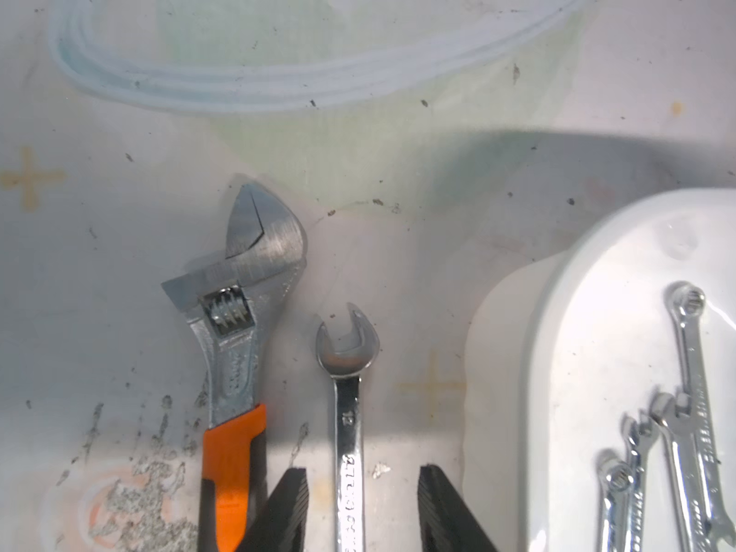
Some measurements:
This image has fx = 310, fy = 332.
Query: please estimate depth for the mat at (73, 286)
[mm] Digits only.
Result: 122
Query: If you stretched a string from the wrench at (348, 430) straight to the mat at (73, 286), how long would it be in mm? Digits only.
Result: 124
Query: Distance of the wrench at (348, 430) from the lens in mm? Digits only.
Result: 128
